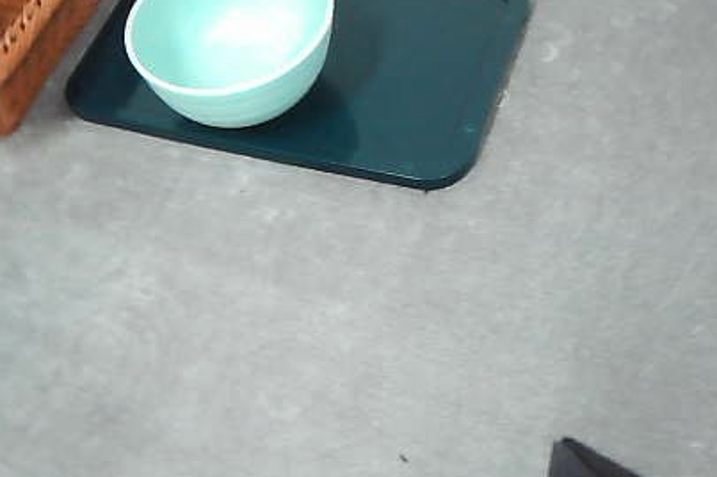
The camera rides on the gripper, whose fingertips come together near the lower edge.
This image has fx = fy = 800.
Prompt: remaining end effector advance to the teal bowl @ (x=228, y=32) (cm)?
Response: 42.0 cm.

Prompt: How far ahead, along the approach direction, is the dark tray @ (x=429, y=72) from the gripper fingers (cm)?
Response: 38.1 cm.

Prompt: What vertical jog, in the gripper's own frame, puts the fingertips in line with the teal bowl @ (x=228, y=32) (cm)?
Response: 3.1 cm up.

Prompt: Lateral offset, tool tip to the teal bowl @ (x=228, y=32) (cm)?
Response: 1.6 cm left.

